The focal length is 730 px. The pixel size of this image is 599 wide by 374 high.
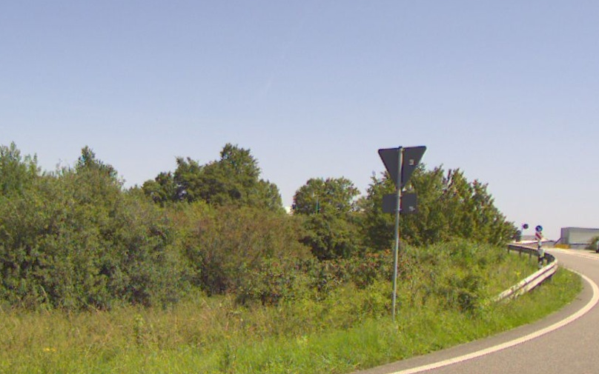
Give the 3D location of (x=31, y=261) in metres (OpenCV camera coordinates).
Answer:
(-7.48, 1.98, 19.42)

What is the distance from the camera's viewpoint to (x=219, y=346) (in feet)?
30.5

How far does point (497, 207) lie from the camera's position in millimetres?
40235

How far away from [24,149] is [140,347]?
7084cm

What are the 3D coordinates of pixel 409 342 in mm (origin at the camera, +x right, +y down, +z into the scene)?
(1496, 2128, 10809)

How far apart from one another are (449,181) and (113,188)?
20.9 meters

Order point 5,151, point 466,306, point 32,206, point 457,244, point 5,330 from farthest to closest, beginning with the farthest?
point 5,151
point 457,244
point 32,206
point 466,306
point 5,330

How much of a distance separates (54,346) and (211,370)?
249 cm

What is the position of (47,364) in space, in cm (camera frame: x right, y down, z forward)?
(-299, 203, 825)

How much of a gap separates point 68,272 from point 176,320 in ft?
28.2

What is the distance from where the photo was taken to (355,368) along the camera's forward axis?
8.95 meters

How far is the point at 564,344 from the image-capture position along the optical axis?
11.6 m

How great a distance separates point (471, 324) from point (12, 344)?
294 inches

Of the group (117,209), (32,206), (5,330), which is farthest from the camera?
(117,209)

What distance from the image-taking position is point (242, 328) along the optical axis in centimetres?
1281

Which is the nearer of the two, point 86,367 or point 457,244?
point 86,367

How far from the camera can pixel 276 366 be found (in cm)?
835

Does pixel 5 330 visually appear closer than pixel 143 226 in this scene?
Yes

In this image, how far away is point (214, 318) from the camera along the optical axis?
1333 cm

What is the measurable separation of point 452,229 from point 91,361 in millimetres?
31600

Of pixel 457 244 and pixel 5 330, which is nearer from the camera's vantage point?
pixel 5 330

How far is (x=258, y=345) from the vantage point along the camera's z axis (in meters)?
9.73

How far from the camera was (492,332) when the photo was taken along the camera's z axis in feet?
41.3
